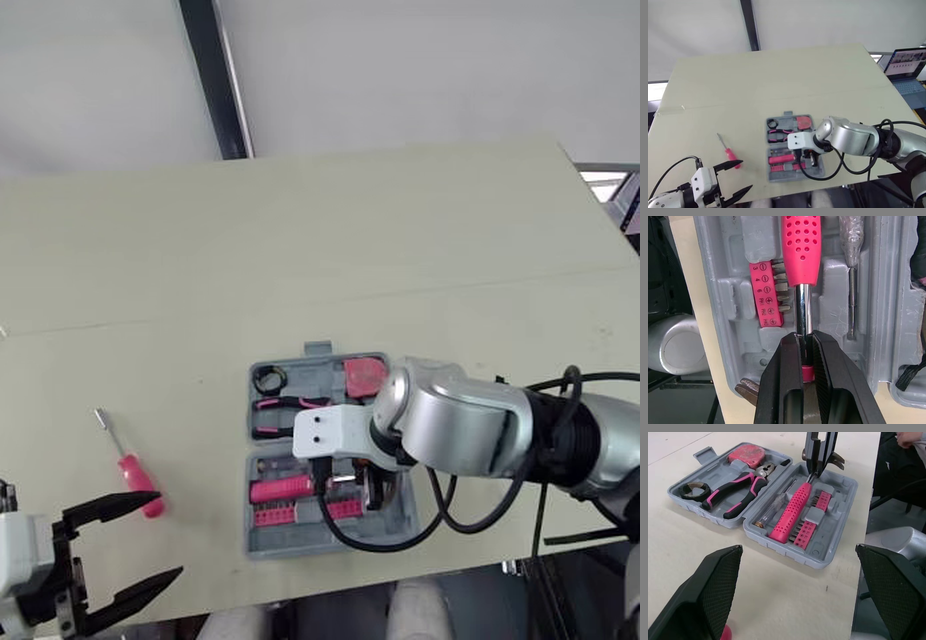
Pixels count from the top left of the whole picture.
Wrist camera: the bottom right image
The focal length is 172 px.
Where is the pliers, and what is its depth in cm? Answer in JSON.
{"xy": [757, 477], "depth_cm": 28.2}
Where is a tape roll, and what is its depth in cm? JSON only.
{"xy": [687, 489], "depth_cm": 25.7}
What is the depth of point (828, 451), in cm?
24.2
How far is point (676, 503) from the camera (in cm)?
25.7
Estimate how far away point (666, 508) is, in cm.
25.0
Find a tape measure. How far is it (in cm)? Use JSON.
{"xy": [745, 454], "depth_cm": 32.2}
